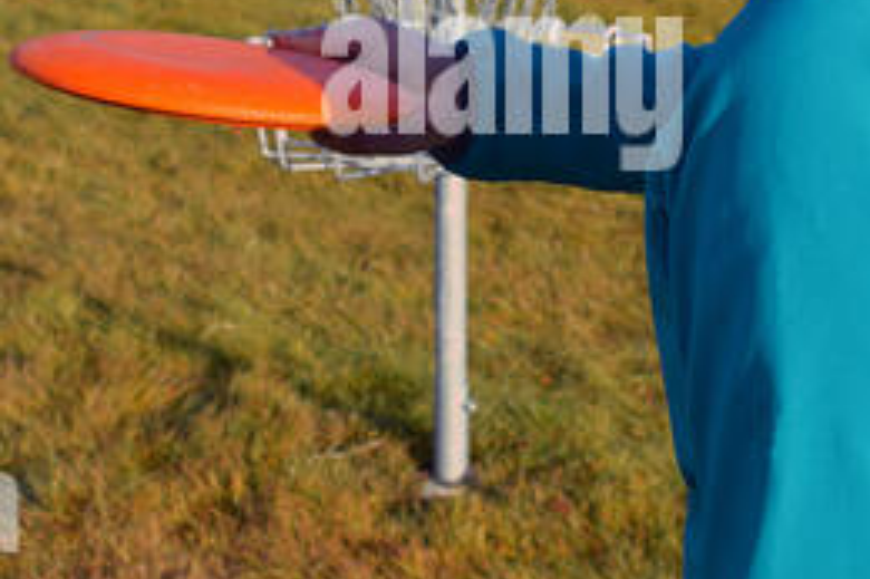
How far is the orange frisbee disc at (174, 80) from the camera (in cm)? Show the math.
Opposite edges: (11, 56), (323, 94)
True size ≈ 31.8 cm
Size in the image = √((323 - 11)² + (94 - 56)²) = 314 px
Focal length ≈ 1440 px
Distance = focal length · true size / size in the image = 1440 · 31.8 / 314 = 145.8 cm
